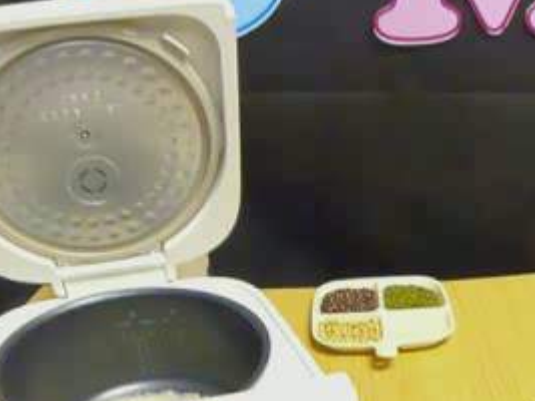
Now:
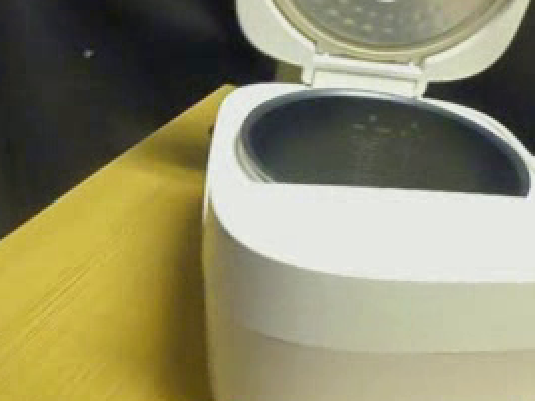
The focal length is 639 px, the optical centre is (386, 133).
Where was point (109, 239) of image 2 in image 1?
out of view
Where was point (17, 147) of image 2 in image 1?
out of view
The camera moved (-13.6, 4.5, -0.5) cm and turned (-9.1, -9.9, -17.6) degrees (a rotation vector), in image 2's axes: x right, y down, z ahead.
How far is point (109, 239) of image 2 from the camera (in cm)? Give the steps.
Same point in image 1: out of view, so can't triangulate
Estimated depth ~ 49.1 cm
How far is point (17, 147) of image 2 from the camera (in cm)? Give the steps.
Same point in image 1: out of view, so can't triangulate
Estimated depth ~ 87.5 cm
